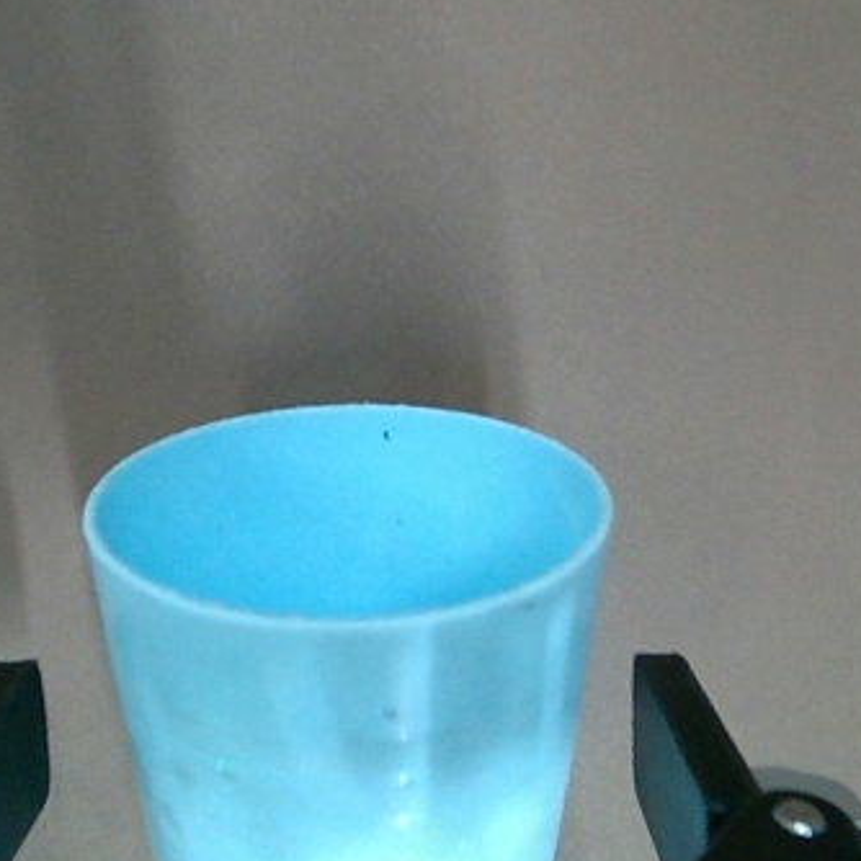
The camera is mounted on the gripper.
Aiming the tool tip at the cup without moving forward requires 0 mm to the right and 10 mm up.
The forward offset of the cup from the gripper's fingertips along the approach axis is 10 mm.
